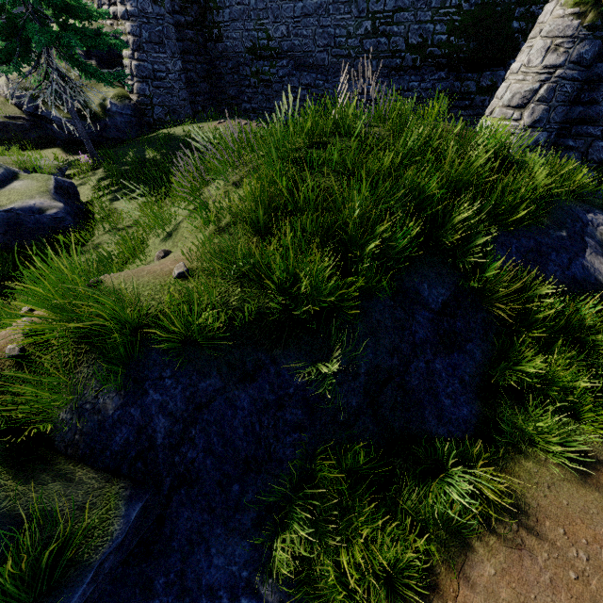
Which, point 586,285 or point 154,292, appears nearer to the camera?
point 154,292

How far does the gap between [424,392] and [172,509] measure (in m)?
3.85

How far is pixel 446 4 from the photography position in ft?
42.7

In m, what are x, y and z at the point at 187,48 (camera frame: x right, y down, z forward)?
(-6.94, -15.46, 18.42)

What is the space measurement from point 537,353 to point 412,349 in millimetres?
2305

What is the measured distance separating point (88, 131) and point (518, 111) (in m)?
21.0

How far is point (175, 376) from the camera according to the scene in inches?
149

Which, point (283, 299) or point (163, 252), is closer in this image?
point (283, 299)

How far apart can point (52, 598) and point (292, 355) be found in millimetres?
3165

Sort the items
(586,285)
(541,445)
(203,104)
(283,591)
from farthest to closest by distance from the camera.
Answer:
(203,104), (586,285), (541,445), (283,591)

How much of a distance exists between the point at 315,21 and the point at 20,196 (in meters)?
16.3

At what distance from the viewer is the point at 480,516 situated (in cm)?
397

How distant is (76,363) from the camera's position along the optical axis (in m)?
3.64

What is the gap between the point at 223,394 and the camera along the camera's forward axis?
12.8 ft

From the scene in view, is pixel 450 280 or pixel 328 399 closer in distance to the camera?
pixel 328 399

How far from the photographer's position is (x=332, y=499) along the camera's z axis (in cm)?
428

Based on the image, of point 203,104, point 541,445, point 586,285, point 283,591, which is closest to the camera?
point 283,591

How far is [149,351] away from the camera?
376 cm

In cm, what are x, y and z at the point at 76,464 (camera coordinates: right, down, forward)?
(-259, 188, 347)

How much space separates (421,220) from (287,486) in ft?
14.8

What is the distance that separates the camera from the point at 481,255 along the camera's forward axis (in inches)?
202

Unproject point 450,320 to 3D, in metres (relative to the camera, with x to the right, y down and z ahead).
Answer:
(2.49, 0.32, 5.02)

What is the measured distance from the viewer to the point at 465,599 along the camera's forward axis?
353 cm
